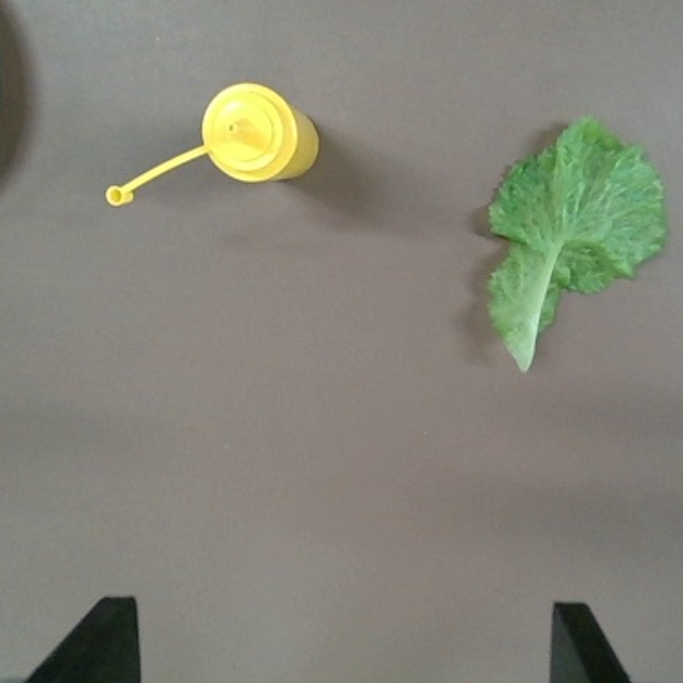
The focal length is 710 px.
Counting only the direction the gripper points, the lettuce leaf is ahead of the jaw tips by 33.6 centimeters.
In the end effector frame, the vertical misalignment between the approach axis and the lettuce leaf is 11.6 centimeters up.
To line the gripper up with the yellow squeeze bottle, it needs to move 5.7 centimeters left.
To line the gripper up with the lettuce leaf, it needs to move 13.7 centimeters right.
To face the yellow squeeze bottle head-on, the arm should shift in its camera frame up.
